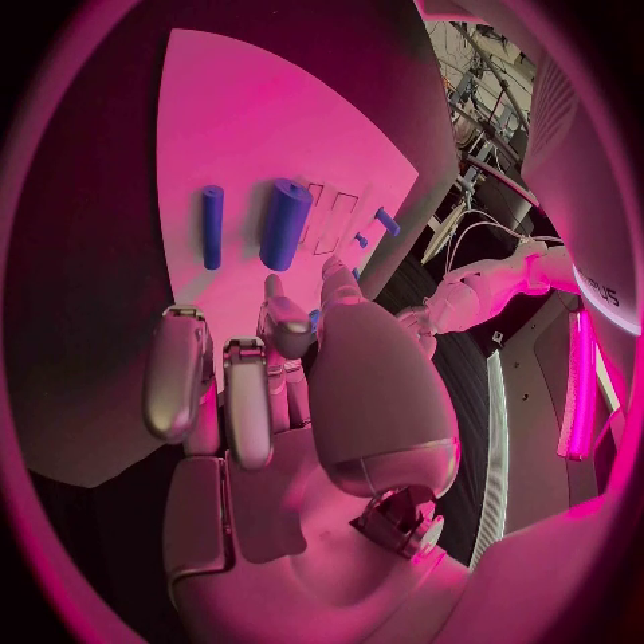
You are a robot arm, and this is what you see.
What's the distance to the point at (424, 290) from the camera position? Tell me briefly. About 191cm.
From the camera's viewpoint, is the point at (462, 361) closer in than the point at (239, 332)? Nope
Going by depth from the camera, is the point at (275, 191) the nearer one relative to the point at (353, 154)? Yep
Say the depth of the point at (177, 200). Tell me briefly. Estimated at 8cm.
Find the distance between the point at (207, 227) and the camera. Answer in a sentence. The camera is 10cm from the point at (207, 227).
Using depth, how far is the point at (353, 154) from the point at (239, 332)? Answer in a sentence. It's about 22cm.
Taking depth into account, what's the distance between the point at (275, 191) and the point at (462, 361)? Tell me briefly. Close to 235cm.
